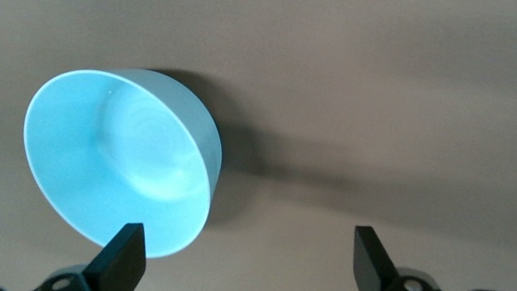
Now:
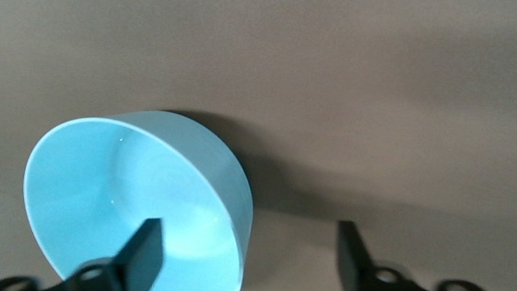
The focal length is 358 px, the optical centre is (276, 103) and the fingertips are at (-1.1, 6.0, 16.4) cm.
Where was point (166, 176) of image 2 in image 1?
[149, 127]
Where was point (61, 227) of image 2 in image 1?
[55, 172]
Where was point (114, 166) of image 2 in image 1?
[102, 117]
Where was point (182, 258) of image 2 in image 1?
[160, 200]
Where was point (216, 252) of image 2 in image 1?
[187, 195]
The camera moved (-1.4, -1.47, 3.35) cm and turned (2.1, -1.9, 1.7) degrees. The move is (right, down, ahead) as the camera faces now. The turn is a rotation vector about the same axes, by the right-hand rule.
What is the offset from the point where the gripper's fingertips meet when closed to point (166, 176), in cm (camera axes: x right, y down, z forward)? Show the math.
Same point in image 1: (149, 127)
Lens distortion: small
With the camera's turn undone = (149, 127) rotated by (-2.1, 1.9, -1.7) degrees = (163, 143)
Disparity in y = 143 - 176 = -33 px
Pixels from centre = 143 - 103 = 40 px
Depth = (focal length · move down - pixels from centre · move ahead) / disparity = (358 · (-1.47) - 40 · 3.35) / (-33) = (-526.26 - 134) / (-33) = -660.26 / (-33) = 20.0 cm
Right of the camera = (x - centre x) · depth / focal length = (166 - 276) · 20.0 / 358 = -6.1 cm
Down from the camera = (y - centre y) · depth / focal length = (176 - 103) · 20.0 / 358 = 4.1 cm
From the fingertips = (right, down, depth) - fingertips = (-6.1, 4.1, 20.0) - (-1.1, 6.0, 16.4) = (-5.0, -1.9, 3.6) cm
Would closing now pinch that exact spot? no
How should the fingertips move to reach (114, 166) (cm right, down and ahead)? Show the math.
Same point in image 1: (102, 117)
Lens distortion: small
With the camera's turn undone = (102, 117) rotated by (-2.1, 1.9, -1.7) degrees = (117, 135)
Disparity in y = 135 - 166 = -31 px
Pixels from centre = 135 - 103 = 32 px
Depth = (focal length · move down - pixels from centre · move ahead) / disparity = (358 · (-1.47) - 32 · 3.35) / (-31) = (-526.26 - 107.2) / (-31) = -633.46 / (-31) = 20.4 cm
Right of the camera = (x - centre x) · depth / focal length = (114 - 276) · 20.4 / 358 = -9.2 cm
Down from the camera = (y - centre y) · depth / focal length = (166 - 103) · 20.4 / 358 = 3.6 cm
From the fingertips = (right, down, depth) - fingertips = (-9.2, 3.6, 20.4) - (-1.1, 6.0, 16.4) = (-8.1, -2.4, 4.0) cm
Would closing now pinch that exact spot? no
